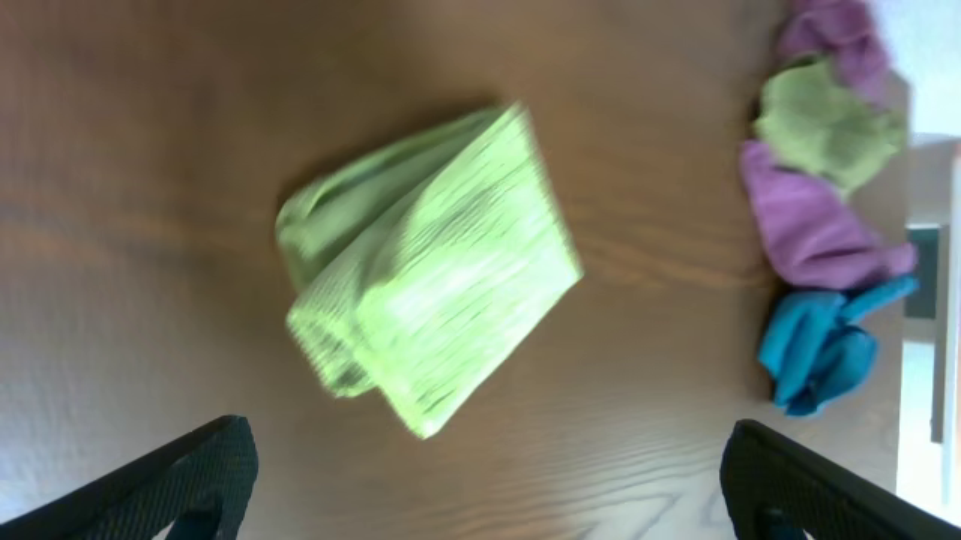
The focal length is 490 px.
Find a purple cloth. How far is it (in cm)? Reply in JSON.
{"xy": [826, 249], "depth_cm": 50.0}
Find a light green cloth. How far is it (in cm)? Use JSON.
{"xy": [422, 237], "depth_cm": 22.4}
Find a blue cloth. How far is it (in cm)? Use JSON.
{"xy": [819, 350], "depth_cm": 48.9}
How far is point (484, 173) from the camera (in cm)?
24.9
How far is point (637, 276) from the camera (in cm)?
38.7
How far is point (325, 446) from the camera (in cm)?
24.5
